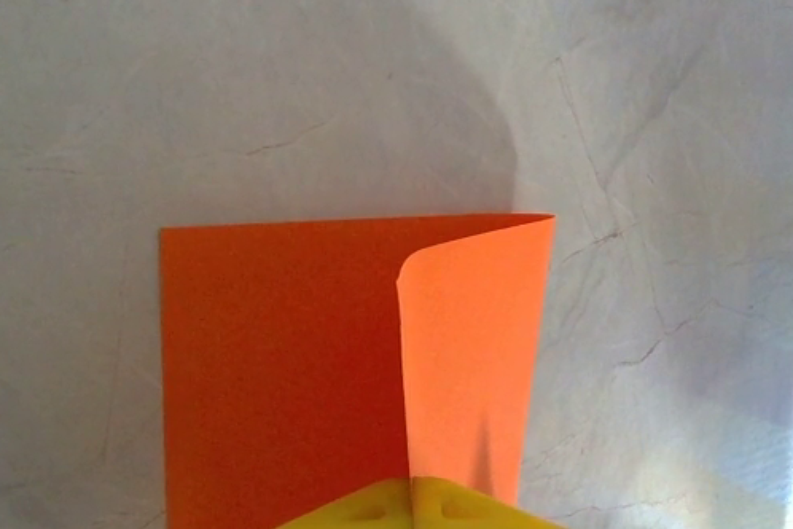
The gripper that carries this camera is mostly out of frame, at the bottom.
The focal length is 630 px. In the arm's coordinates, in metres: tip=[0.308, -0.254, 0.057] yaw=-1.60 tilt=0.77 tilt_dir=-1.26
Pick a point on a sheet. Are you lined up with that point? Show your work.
Sheet: at (281, 362)
Spot straight below the gripper: (284, 434)
Error right in the image ≈ 0.001 m
Error up in the image ≈ 0.014 m
Image right, in the arm's axes = (cos(yaw), sin(yaw)) = (cos(-1.60), sin(-1.60)) = (-0.029, -1.000)
Image up, in the arm's axes = (-sin(yaw), cos(yaw)) = (1.000, -0.029)
Move = error right · image right + error up · image up = 0.001 · (-0.029, -1.000) + 0.014 · (1.000, -0.029) = (0.014, -0.001) m
Goal = tip + move = (0.308, -0.254) + (0.014, -0.001) = (0.322, -0.255) m
Length of the move = √(0.014² + (-0.001)²) = 0.014 m
Lined up (within 0.02 m)? 0.014 < 0.02, so yes
